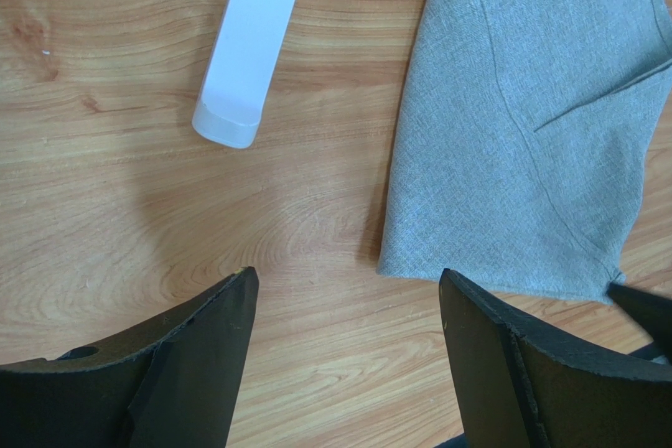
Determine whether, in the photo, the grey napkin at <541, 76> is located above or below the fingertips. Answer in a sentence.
The grey napkin at <541, 76> appears above the fingertips in the photo.
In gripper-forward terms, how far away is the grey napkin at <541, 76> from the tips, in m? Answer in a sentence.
Along the tool axis, the grey napkin at <541, 76> sits beyond the tool tip by 0.195 m.
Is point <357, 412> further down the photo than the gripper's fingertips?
Yes.
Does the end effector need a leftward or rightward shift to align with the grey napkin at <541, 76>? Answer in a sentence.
The lateral correction needed for the grey napkin at <541, 76> is to the right.
